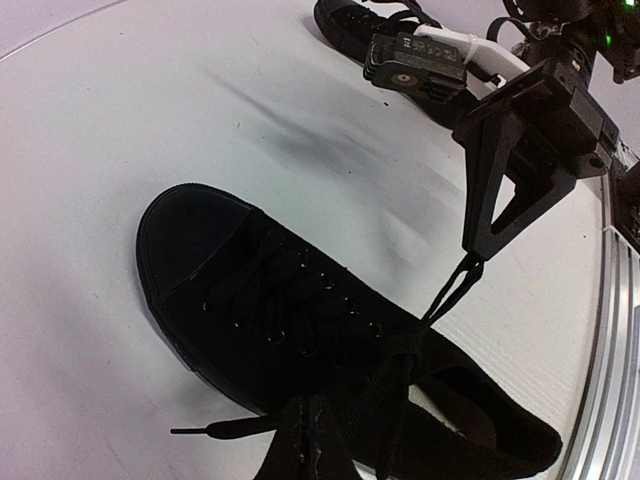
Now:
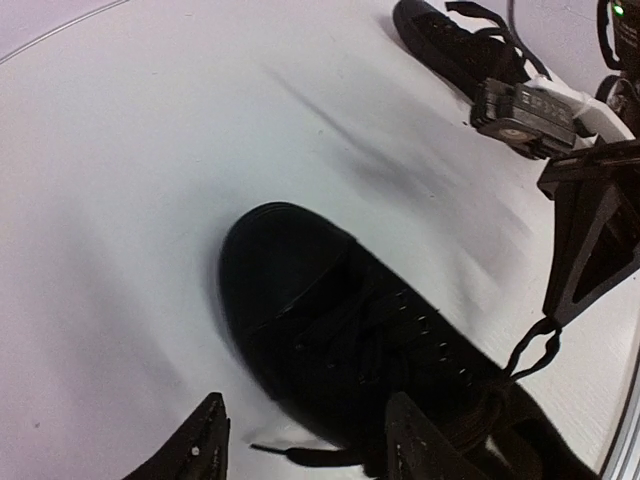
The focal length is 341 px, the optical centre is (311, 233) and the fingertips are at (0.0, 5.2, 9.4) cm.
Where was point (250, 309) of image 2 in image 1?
[160, 279]
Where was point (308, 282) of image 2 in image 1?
[212, 250]
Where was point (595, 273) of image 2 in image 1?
[517, 206]
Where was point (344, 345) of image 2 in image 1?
[246, 304]
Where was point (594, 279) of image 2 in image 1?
[516, 211]
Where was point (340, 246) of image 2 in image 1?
[242, 215]
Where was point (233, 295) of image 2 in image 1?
[146, 268]
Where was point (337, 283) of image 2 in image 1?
[238, 248]
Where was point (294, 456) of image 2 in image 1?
[214, 432]
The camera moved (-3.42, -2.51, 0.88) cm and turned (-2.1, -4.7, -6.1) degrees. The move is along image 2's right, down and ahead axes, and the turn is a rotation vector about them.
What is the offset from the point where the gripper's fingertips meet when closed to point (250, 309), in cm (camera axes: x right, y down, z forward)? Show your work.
Match in image 1: (160, 279)
Lens distortion: too large to triangulate
Depth by eye ≈ 15.1 cm
Right of the camera = (x - centre x) · depth / focal length = (250 - 311) · 15.1 / 341 = -2.7 cm
Down from the camera = (y - centre y) · depth / focal length = (309 - 233) · 15.1 / 341 = 3.4 cm
From the fingertips = (right, down, depth) - fingertips = (-2.7, 3.4, 15.1) - (0.0, 5.2, 9.4) = (-2.7, -1.8, 5.7) cm
Between the fingers? no
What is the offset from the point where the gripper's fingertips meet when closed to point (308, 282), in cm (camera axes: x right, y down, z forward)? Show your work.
Match in image 1: (212, 250)
Lens distortion: small
Corrected for the turn = (212, 250) rotated by (2.1, 4.7, 6.1) degrees = (241, 228)
Disparity in x = 241 - 308 = -67 px
Pixels from centre = 241 - 311 = -70 px
Depth = (focal length · move right - pixels from centre · move ahead) / disparity = (341 · (-3.42) - (-70) · 0.88) / (-67) = (-1166.22 - (-61.6)) / (-67) = -1104.62 / (-67) = 16.5 cm
Right of the camera = (x - centre x) · depth / focal length = (308 - 311) · 16.5 / 341 = -0.1 cm
Down from the camera = (y - centre y) · depth / focal length = (282 - 233) · 16.5 / 341 = 2.4 cm
From the fingertips = (right, down, depth) - fingertips = (-0.1, 2.4, 16.5) - (0.0, 5.2, 9.4) = (-0.1, -2.8, 7.1) cm
Between the fingers? no
